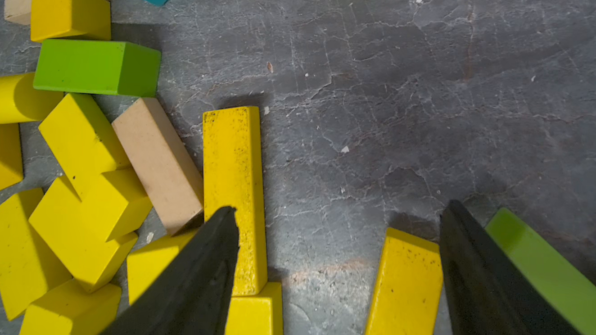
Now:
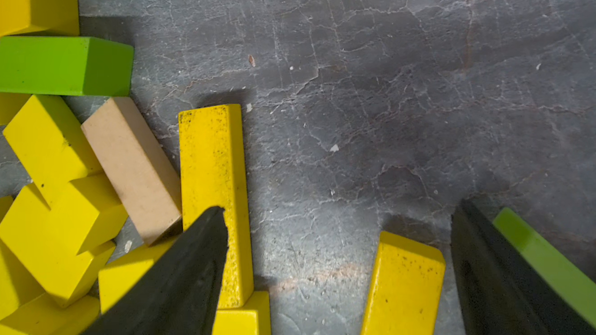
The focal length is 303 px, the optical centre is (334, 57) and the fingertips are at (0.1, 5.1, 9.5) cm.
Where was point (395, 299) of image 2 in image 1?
[400, 289]
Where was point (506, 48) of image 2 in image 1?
[504, 61]
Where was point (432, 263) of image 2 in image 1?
[434, 256]
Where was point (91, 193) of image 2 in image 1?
[120, 185]
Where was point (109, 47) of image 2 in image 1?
[142, 52]
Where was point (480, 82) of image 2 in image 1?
[480, 91]
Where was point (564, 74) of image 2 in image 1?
[556, 86]
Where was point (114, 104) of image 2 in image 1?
[143, 104]
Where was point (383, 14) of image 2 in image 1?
[392, 27]
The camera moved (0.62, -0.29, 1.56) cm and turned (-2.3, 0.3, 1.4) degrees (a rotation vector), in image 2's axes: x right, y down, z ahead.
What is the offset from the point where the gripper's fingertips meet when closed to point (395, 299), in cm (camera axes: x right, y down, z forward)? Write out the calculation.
In image 1: (400, 289)
Lens distortion: small
Without the rotation = (400, 289) rotated by (2.3, -0.3, -1.4) degrees = (402, 268)
Parallax in y = 268 − 299 = -31 px
Pixels from centre = 268 − 57 = 211 px
Depth = (focal length × move down − pixels from centre × move ahead) ÷ parallax = (303 × (-0.29) − 211 × 1.56) ÷ (-31) = (-87.87 − 329.16) ÷ (-31) = -417.03 ÷ (-31) = 13.5 cm
Right of the camera ≈ 2.7 cm
Down from the camera ≈ 10.1 cm
Offset = (right, down, depth) − fingertips = (2.7, 10.1, 13.5) − (0.1, 5.1, 9.5) = (2.6, 5.0, 4.0) cm
Between the fingers? no
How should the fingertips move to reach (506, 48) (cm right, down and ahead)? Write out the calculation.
In image 1: (504, 61)
Lens distortion: small
Without the rotation = (504, 61) rotated by (2.3, -0.3, -1.4) degrees = (502, 45)
Parallax in x = 502 − 506 = -4 px, too small to triangulate
Estimated depth ≈ 15.6 cm
Right of the camera = (x − centre x) × depth ÷ focal length = (506 − 334) × 15.6 ÷ 303 = 8.9 cm
Down from the camera = (y − centre y) × depth ÷ focal length = (48 − 57) × 15.6 ÷ 303 = -0.5 cm
Offset = (right, down, depth) − fingertips = (8.9, -0.5, 15.6) − (0.1, 5.1, 9.5) = (8.8, -5.6, 6.1) cm
Between the fingers? no
